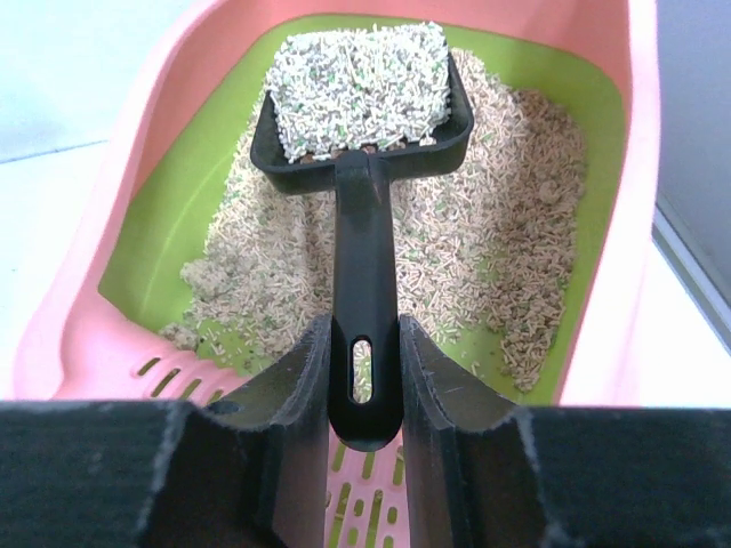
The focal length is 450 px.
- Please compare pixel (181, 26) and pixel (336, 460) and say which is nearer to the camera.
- Pixel (336, 460)
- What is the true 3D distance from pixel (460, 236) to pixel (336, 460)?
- 7.6 inches
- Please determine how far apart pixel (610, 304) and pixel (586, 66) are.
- 7.8 inches
